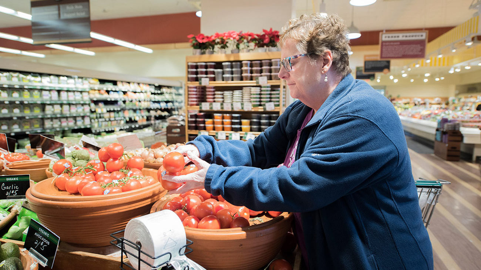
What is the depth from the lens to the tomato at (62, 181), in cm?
157.3
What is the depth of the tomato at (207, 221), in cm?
124.7
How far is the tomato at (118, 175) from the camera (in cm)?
170.7
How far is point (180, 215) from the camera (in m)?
1.38
